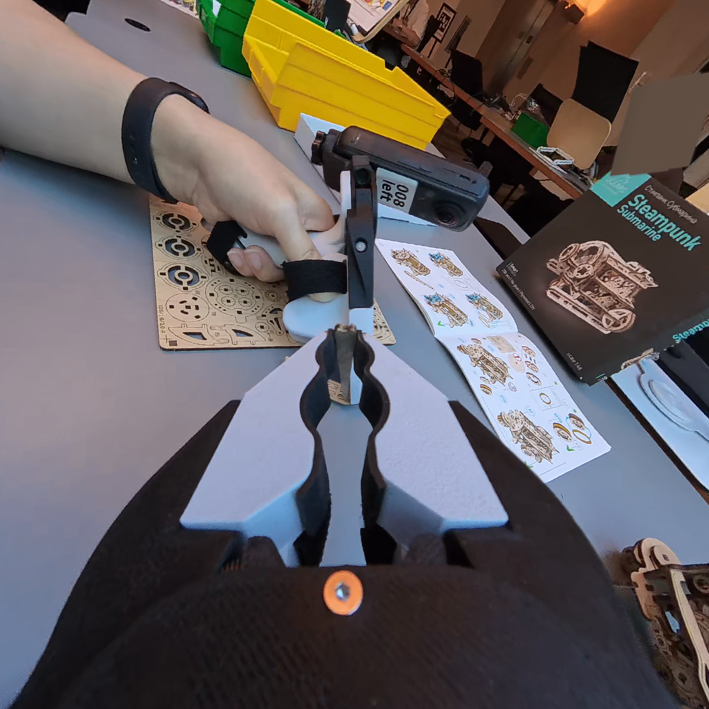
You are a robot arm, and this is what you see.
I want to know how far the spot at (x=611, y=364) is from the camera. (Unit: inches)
13.9 in.
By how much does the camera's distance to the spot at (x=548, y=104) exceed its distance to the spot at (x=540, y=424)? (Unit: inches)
97.5 in.
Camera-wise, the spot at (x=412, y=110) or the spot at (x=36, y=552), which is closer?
The spot at (x=36, y=552).
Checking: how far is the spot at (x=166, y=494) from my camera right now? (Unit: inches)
2.7 in.
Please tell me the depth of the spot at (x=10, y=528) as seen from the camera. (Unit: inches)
4.9 in.
